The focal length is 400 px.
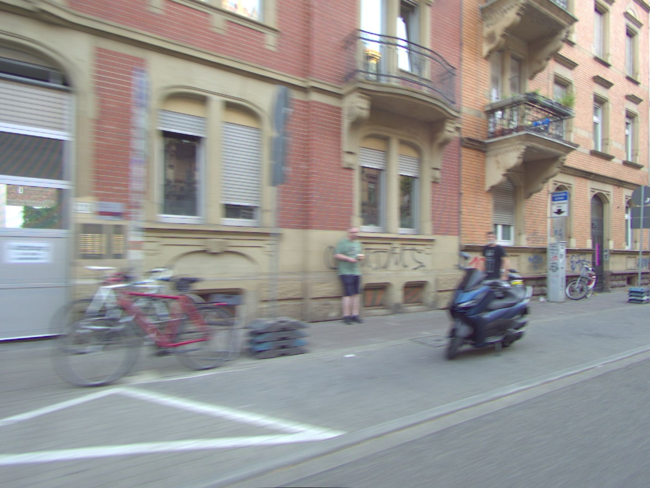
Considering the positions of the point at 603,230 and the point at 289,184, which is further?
the point at 603,230

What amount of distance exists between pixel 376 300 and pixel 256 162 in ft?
12.7

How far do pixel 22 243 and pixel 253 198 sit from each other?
3.59 m

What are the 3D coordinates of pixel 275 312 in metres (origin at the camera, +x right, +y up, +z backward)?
(-0.91, -1.20, -7.24)

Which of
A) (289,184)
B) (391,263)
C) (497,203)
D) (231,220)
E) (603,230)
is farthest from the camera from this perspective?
(603,230)

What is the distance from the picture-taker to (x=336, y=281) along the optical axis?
793 centimetres

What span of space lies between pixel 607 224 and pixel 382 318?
1269 cm

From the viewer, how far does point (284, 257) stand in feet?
24.7

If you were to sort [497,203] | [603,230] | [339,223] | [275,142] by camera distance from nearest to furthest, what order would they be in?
1. [275,142]
2. [339,223]
3. [497,203]
4. [603,230]

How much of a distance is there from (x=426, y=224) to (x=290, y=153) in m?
3.89

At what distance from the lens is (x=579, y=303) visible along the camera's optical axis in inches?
443

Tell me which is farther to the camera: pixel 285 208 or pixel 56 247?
pixel 285 208

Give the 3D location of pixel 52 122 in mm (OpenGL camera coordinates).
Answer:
(-3908, 1670, -5578)

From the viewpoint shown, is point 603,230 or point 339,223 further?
point 603,230

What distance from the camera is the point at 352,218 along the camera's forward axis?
8288 millimetres

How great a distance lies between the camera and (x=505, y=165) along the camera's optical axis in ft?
34.6

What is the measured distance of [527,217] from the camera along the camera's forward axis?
12342mm

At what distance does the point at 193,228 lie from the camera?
6470mm

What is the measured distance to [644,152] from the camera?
18132 mm

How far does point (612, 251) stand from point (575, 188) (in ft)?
12.6

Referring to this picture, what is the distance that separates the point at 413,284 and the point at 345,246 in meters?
2.50

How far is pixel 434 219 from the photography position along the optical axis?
32.2 ft

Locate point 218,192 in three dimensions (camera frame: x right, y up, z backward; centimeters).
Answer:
(-184, 85, -686)
